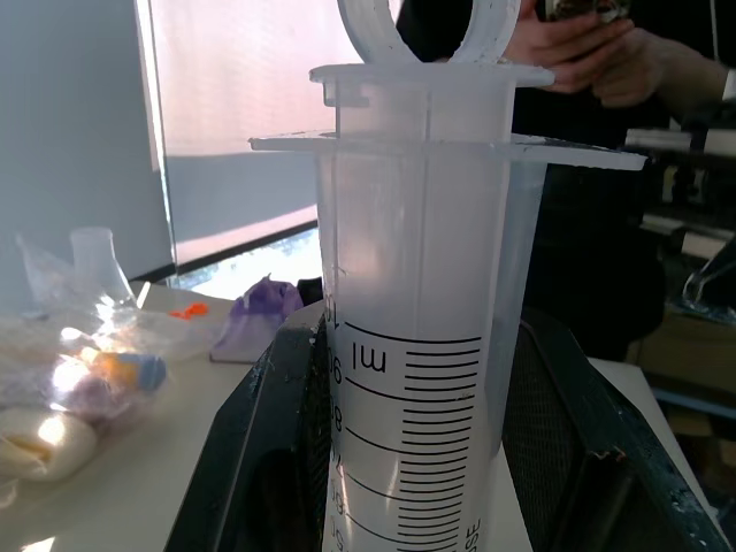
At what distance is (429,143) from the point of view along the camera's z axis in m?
0.06

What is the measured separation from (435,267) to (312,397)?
27mm

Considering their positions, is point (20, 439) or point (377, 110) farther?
point (20, 439)

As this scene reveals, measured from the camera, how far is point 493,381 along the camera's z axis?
0.08m

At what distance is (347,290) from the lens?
0.07 meters

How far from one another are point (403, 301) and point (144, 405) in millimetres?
430

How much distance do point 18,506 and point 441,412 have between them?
41.0 cm

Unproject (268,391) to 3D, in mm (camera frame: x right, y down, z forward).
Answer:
(-14, 17, 67)

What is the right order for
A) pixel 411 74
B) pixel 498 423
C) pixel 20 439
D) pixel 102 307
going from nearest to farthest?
pixel 411 74
pixel 498 423
pixel 20 439
pixel 102 307

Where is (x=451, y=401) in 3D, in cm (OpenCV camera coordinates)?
(1.4, 2.1, 7.6)

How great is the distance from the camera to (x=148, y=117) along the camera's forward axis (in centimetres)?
93.7

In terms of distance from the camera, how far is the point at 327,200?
2.93 inches

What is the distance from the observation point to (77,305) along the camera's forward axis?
50.5 cm

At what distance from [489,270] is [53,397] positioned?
42.1cm

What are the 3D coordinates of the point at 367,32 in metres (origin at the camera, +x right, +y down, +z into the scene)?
(0.000, -0.038, 0.070)

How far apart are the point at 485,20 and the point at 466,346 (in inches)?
1.98

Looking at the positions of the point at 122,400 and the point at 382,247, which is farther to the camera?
the point at 122,400

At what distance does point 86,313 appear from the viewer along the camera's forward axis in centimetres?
50.1

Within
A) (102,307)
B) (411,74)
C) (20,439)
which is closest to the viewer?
(411,74)

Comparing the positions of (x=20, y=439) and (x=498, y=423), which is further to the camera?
(x=20, y=439)

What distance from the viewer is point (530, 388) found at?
0.07 metres

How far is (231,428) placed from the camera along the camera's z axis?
6.3 centimetres
